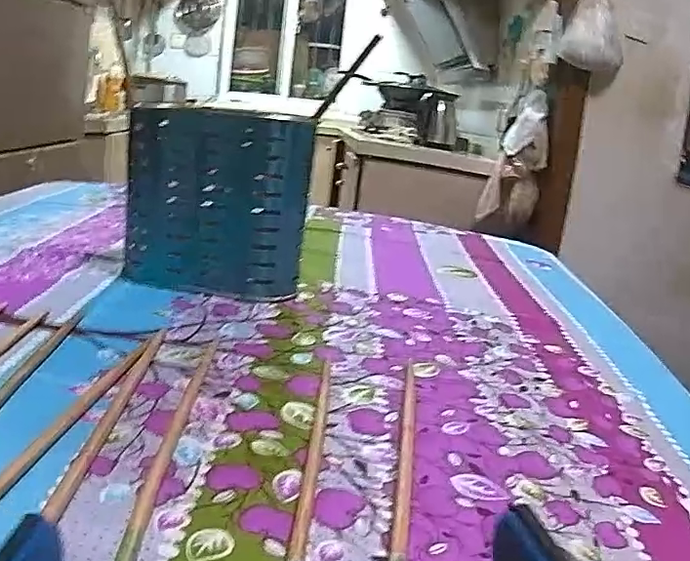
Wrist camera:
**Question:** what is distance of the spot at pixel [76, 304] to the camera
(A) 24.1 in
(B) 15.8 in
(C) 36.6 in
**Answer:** (B)

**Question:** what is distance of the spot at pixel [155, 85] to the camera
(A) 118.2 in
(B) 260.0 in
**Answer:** (A)

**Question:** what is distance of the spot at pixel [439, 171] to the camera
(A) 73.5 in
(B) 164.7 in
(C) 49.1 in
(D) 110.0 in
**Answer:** (A)

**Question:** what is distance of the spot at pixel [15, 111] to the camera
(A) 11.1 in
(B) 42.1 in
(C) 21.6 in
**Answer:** (B)

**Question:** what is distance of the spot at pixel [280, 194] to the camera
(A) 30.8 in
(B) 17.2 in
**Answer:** (B)

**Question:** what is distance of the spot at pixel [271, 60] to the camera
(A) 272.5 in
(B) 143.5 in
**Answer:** (B)

